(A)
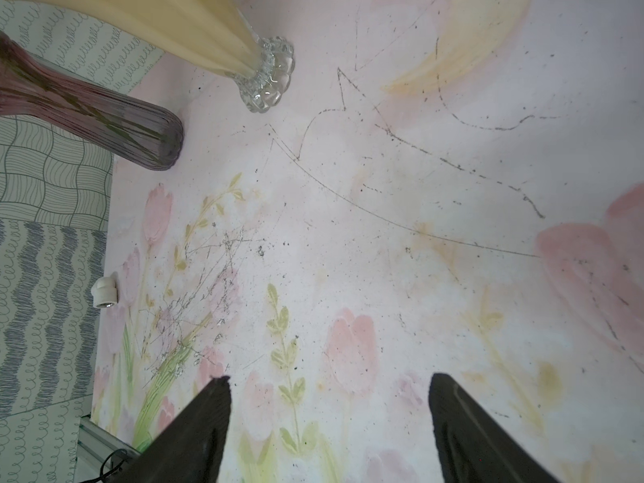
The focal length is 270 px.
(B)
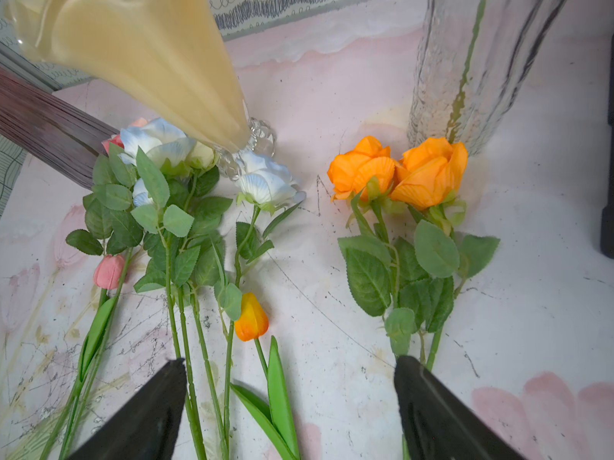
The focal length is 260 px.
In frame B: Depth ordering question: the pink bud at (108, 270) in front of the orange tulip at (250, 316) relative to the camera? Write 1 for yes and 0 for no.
0

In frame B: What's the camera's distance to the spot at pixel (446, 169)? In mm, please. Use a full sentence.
From where the picture was taken, the spot at pixel (446, 169) is about 233 millimetres away.

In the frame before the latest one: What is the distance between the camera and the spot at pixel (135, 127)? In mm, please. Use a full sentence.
The distance from the camera to the spot at pixel (135, 127) comes out to 425 millimetres.

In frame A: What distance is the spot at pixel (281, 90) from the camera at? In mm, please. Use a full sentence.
The camera depth at the spot at pixel (281, 90) is 336 millimetres.

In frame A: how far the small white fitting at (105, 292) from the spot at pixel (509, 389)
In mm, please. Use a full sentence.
The Euclidean distance from the small white fitting at (105, 292) to the spot at pixel (509, 389) measures 675 millimetres.

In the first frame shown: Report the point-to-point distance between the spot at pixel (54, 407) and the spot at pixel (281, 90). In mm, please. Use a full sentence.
Taking depth into account, the spot at pixel (54, 407) and the spot at pixel (281, 90) are 755 millimetres apart.

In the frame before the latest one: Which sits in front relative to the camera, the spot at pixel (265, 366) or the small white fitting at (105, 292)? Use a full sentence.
Between the spot at pixel (265, 366) and the small white fitting at (105, 292), the one closer to the camera is the spot at pixel (265, 366).

